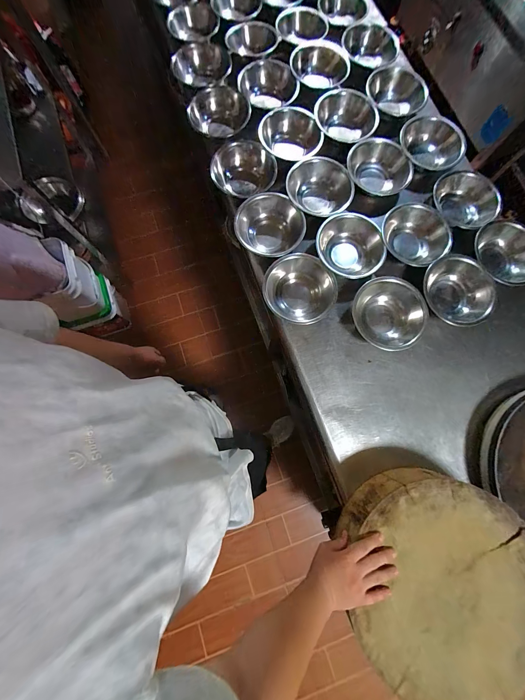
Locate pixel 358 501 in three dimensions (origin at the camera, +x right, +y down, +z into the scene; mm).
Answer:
(221, 349, 604)

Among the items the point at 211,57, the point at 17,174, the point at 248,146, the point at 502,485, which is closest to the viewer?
the point at 502,485

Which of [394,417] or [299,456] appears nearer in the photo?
[394,417]

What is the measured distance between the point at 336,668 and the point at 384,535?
4.672 feet

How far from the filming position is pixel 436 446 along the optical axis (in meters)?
0.665

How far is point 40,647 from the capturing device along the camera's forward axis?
13.4 centimetres

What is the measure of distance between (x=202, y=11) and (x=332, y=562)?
1816 mm

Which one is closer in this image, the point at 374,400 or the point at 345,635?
the point at 374,400

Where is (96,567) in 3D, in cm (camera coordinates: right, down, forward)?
(-10.7, 14.0, 16.9)

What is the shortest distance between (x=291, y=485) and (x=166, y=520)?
4.376 ft

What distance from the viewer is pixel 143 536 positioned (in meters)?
0.206

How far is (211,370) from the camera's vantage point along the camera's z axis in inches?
57.74

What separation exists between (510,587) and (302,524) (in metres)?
0.984

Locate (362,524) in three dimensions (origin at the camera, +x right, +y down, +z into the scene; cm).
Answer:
(20.2, 35.3, 53.2)

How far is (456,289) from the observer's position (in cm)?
74.2

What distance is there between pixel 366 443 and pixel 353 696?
5.157ft

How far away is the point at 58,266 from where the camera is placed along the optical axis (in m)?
1.035

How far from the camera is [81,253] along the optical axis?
51.10 inches

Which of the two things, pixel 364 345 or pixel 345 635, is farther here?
pixel 345 635

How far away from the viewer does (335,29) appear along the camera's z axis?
93.6 cm

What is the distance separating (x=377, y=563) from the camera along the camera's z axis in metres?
0.504

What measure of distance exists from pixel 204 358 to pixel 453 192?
4.269ft

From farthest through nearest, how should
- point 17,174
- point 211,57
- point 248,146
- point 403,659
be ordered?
point 17,174 > point 211,57 > point 248,146 > point 403,659
